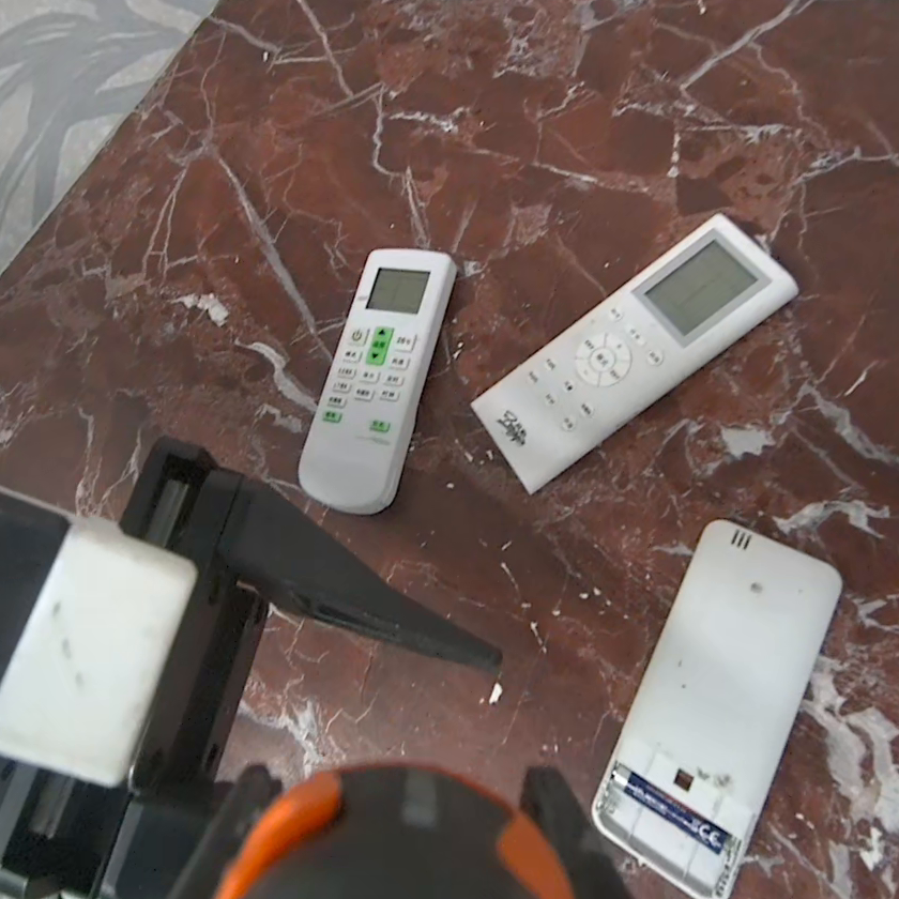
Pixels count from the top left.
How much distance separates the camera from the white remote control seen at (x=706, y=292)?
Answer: 34.9 cm
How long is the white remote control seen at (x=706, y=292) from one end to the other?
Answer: 15.5 cm
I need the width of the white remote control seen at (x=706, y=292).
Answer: 5.2 cm
